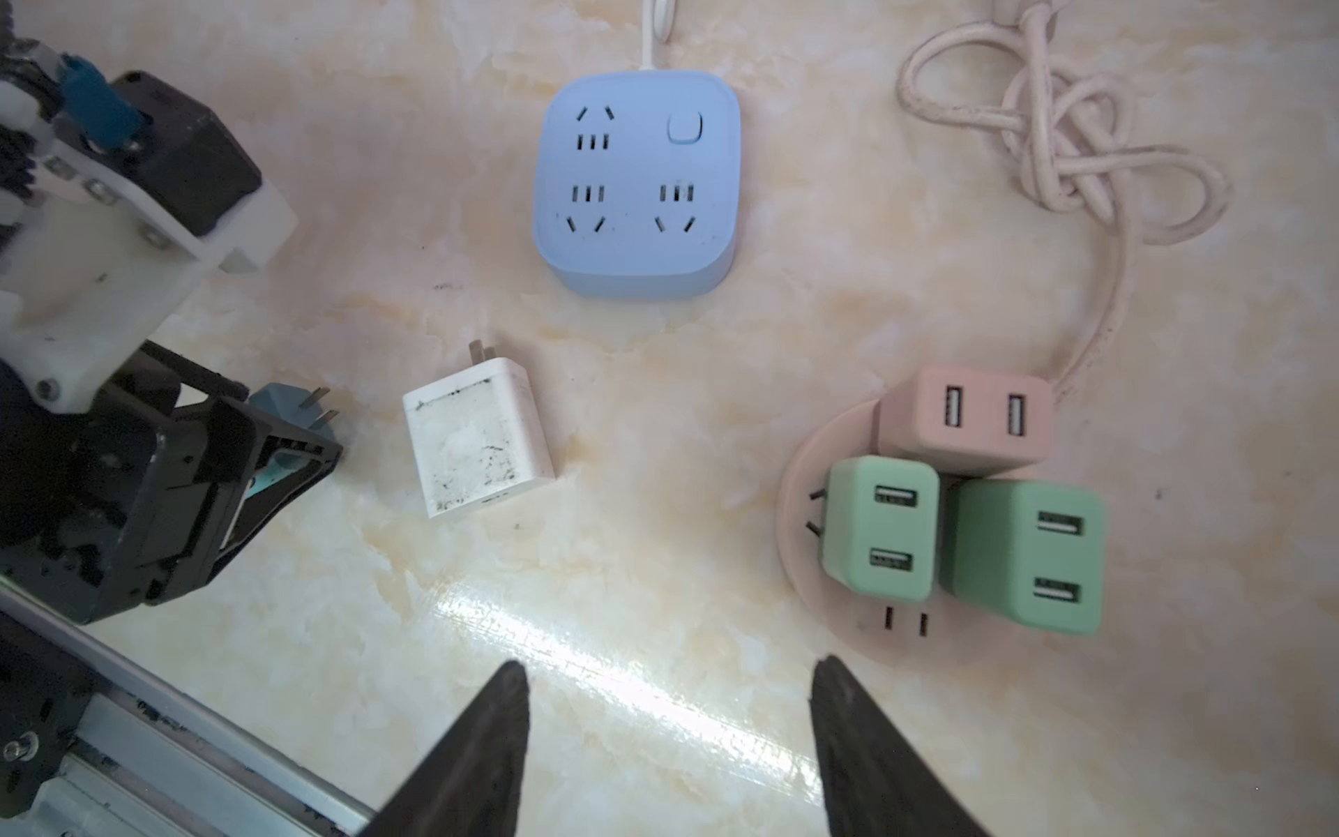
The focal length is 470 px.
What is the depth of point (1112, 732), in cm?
19.2
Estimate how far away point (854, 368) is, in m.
0.225
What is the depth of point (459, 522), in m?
0.239
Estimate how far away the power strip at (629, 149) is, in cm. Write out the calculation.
True size ≈ 9.8 cm
Edges: (538, 147), (742, 152)
Apparent size = √((742 - 538)² + (152 - 147)²) = 204 px
Depth = focal length × true size / apparent size = 470 × 9.8 / 204 = 22.6 cm
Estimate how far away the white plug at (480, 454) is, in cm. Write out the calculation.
True size ≈ 5.8 cm
Edges: (458, 372), (493, 502)
Apparent size = √((493 - 458)² + (502 - 372)²) = 135 px
Depth = focal length × true size / apparent size = 470 × 5.8 / 135 = 20.2 cm
